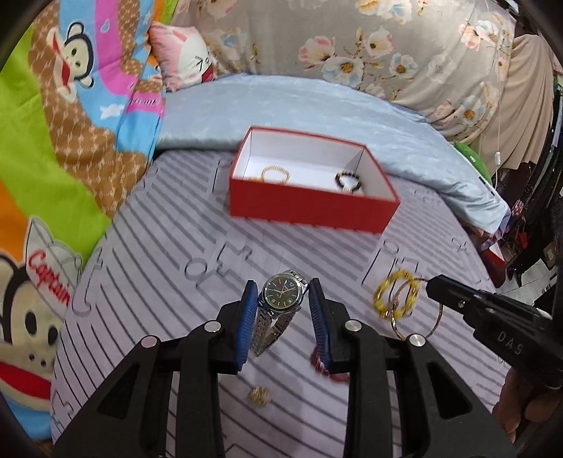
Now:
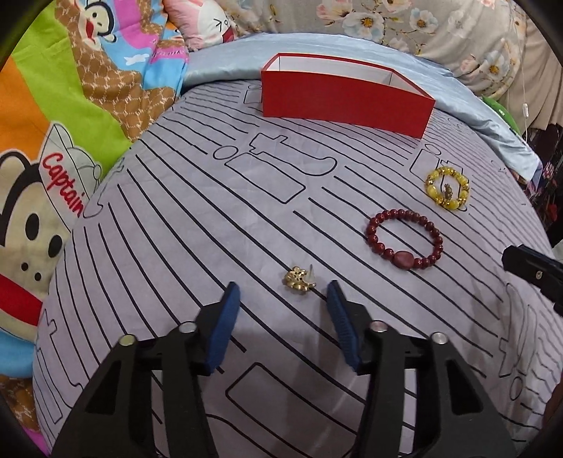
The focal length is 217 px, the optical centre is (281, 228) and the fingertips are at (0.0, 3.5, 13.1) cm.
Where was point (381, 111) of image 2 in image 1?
[344, 215]
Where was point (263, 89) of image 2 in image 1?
[230, 191]
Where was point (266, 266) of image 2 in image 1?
[235, 385]
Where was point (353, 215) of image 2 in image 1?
[303, 343]
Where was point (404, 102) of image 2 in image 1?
[369, 206]
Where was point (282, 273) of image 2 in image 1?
[247, 390]
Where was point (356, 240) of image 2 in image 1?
[303, 363]
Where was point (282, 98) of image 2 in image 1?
[249, 203]
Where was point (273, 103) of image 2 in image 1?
[240, 203]
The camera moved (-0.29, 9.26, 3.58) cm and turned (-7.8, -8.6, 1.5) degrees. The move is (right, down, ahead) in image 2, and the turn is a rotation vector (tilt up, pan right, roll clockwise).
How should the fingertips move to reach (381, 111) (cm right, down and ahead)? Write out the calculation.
Same point in image 1: (344, 215)
Lens distortion: too large to triangulate
Depth: about 22.7 cm
Right of the camera: about 12.7 cm
Down from the camera: about -15.0 cm
From the fingertips = (right, down, depth) - fingertips = (12.7, -15.0, 22.7) - (0.0, 3.5, 13.1) = (12.7, -18.5, 9.6) cm
Between the fingers? no
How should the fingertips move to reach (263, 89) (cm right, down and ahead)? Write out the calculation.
Same point in image 1: (230, 191)
Lens distortion: too large to triangulate
Depth: about 22.4 cm
Right of the camera: about -2.2 cm
Down from the camera: about -16.9 cm
From the fingertips = (right, down, depth) - fingertips = (-2.2, -16.9, 22.4) - (0.0, 3.5, 13.1) = (-2.2, -20.4, 9.3) cm
Between the fingers? no
